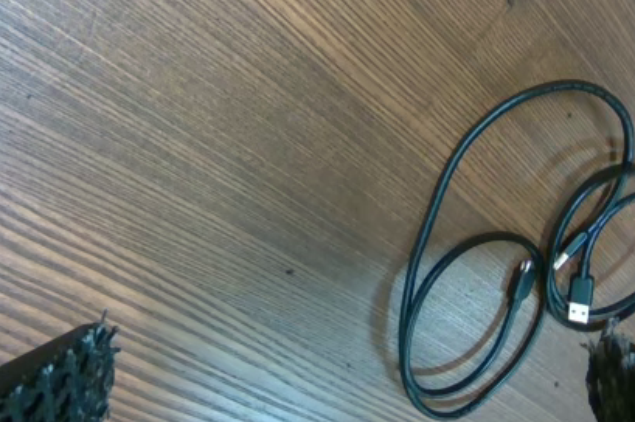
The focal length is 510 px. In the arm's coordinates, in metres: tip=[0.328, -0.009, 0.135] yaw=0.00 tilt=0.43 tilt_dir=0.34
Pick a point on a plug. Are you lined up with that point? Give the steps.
Plug: pixel (582, 284)
Where the gripper would land: (225, 155)
Gap right in the picture ≈ 0.232 m
Gap up in the picture ≈ -0.114 m
Picture right, in the arm's axes = (cos(yaw), sin(yaw)) = (cos(0.00), sin(0.00)) = (1.000, 0.000)
Picture up, in the arm's axes = (-sin(yaw), cos(yaw)) = (0.000, 1.000)
Move = gap right × picture right + gap up × picture up = 0.232 × (1.000, 0.000) + (-0.114) × (0.000, 1.000) = (0.232, -0.114) m
Target = tip + move = (0.328, -0.009) + (0.232, -0.114) = (0.560, -0.123) m
Length of the move = √(0.232² + (-0.114)²) = 0.258 m
Lined up (within 0.02 m)? 0.258 ≥ 0.02, so no
